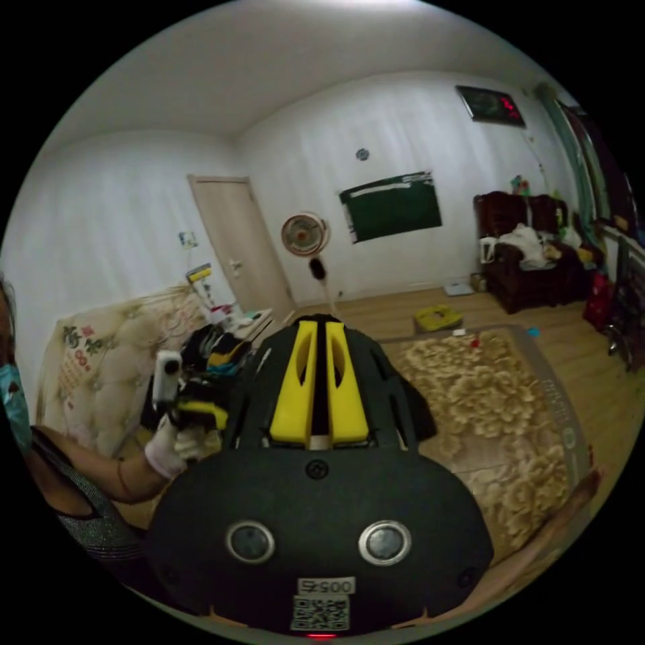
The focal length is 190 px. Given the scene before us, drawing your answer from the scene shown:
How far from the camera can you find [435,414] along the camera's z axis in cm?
52.2

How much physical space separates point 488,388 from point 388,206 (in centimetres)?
218.8

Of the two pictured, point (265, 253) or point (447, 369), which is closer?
point (447, 369)

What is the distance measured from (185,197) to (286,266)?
65.59 inches

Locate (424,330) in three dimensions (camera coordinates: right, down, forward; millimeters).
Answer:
(661, 20, 1139)

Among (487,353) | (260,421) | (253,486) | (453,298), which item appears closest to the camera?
(253,486)

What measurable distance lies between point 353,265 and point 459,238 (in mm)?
1464

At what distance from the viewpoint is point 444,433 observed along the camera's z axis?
45.5 centimetres

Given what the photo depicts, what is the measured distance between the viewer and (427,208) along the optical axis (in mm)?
1778

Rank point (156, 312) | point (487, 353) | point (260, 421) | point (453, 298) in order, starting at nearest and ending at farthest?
point (260, 421) < point (487, 353) < point (156, 312) < point (453, 298)

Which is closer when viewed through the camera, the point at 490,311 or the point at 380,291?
the point at 490,311

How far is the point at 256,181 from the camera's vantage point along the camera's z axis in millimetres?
2115

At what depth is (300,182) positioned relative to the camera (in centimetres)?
201.8

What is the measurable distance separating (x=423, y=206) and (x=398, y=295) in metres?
1.183

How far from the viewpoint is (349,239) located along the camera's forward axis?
7.493 ft

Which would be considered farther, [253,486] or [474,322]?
[474,322]

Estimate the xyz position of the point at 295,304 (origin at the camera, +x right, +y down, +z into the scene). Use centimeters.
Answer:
(-45.1, -36.4, 302.2)

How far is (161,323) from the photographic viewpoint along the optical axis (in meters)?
1.124

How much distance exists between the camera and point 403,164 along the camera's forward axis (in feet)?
5.197

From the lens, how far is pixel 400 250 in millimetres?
2173

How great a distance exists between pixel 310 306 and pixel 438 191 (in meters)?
2.392

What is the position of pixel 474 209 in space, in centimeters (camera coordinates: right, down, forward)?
(181.8, -141.4, 157.6)

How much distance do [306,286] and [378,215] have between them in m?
1.432
